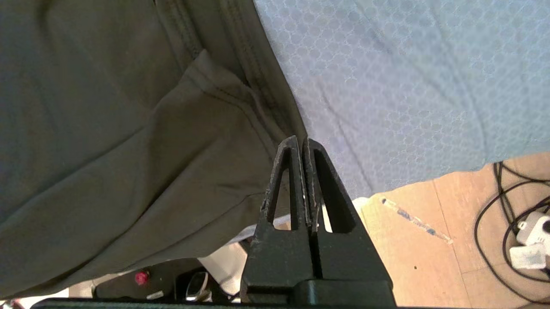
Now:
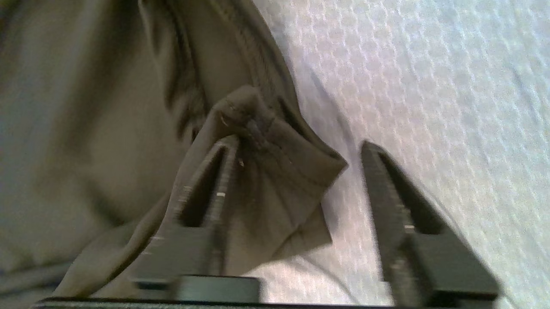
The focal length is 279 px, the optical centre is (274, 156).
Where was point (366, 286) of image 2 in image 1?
[300, 72]
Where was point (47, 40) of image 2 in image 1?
out of view
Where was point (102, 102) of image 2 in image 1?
out of view
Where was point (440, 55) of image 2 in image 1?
out of view
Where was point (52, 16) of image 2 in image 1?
out of view
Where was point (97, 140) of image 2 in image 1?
out of view
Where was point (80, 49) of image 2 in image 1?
out of view
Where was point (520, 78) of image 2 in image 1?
out of view
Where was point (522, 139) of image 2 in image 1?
out of view
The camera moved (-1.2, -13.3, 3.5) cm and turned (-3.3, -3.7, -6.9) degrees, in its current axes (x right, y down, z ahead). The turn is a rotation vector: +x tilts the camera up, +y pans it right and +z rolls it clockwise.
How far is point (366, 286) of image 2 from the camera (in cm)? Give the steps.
Match in image 1: (300, 72)
Lens distortion: small
With the camera's turn undone = (300, 72) rotated by (3.3, 3.7, 6.9) degrees = (330, 58)
Shift in y = 58 - 286 = -228 px
Pixels from centre = 58 - 156 = -98 px
Depth = (focal length · move down - pixels from centre · move ahead) / shift = (279 · (-13.3) - (-98) · 3.5) / (-228) = (-3710.7 - (-343)) / (-228) = -3367.7 / (-228) = 14.8 cm
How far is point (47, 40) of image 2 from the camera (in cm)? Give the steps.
Match in image 1: out of view, so can't triangulate
Estimated depth ≈ 12.7 cm
